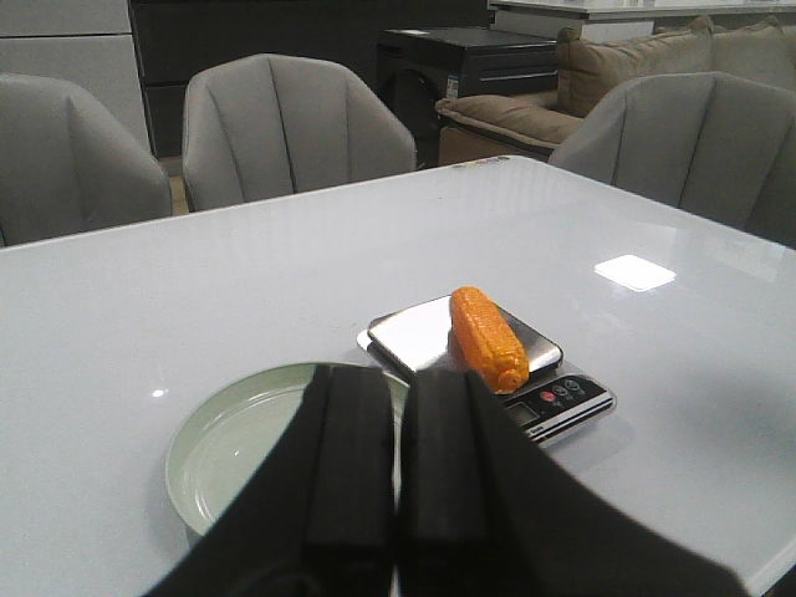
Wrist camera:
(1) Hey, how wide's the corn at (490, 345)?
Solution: 4.3 cm
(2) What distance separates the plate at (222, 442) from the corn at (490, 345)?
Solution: 21.9 cm
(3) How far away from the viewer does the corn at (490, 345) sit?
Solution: 47.6 cm
